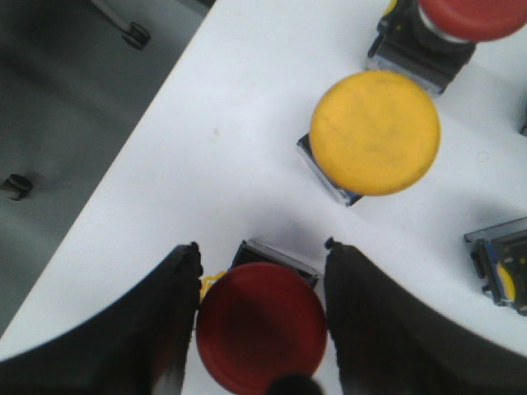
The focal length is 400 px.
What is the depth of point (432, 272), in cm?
18.8
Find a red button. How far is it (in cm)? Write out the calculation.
Position in the image: (262, 327)
Opposite edges: (198, 351), (319, 301)
Apparent size = √((319 - 198)² + (351 - 301)²) = 131 px
True size ≈ 3.7 cm
Depth = focal length × true size / apparent size = 400 × 3.7 / 131 = 11.3 cm
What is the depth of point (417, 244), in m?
0.190
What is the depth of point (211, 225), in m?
0.194
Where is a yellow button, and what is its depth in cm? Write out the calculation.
Position in the image: (376, 132)
Opposite edges: (335, 85), (410, 186)
Apparent size = √((410 - 335)² + (186 - 85)²) = 126 px
True size ≈ 3.7 cm
Depth = focal length × true size / apparent size = 400 × 3.7 / 126 = 11.7 cm
